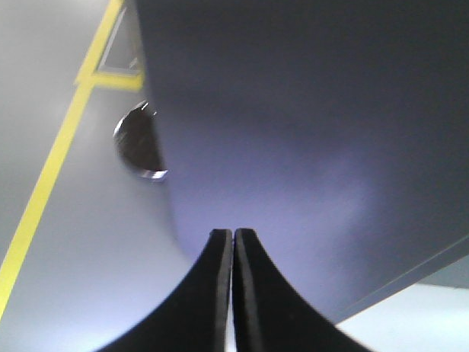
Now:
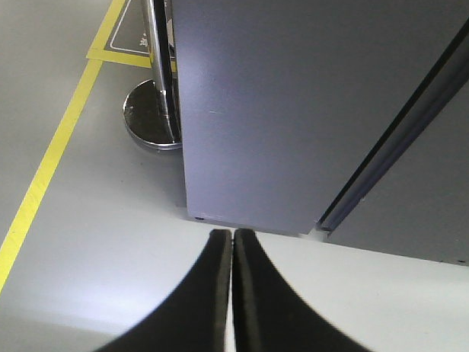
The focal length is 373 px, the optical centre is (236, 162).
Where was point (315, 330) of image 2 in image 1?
on the gripper
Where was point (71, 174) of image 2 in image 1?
[60, 212]
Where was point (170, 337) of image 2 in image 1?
on the gripper
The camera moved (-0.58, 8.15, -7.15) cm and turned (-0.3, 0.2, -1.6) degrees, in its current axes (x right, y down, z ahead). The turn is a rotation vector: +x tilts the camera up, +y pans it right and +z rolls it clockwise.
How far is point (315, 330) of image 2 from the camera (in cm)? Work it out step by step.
In image 1: it moves with the camera, so can't triangulate
Depth by eye ≈ 6.5 cm
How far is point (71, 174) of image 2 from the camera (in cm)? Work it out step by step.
In image 1: (60, 212)
Lens distortion: small
Without the rotation = (60, 212) rotated by (0.3, -0.2, 1.6) degrees = (57, 205)
Parallax in y = 205 - 174 = 31 px
Pixels from centre = 205 - 162 = 43 px
Depth = (focal length · move down - pixels from centre · move ahead) / parallax = (373 · 8.15 - 43 · (-7.15)) / 31 = (3039.95 - (-307.45)) / 31 = 3347.4 / 31 = 108.0 cm
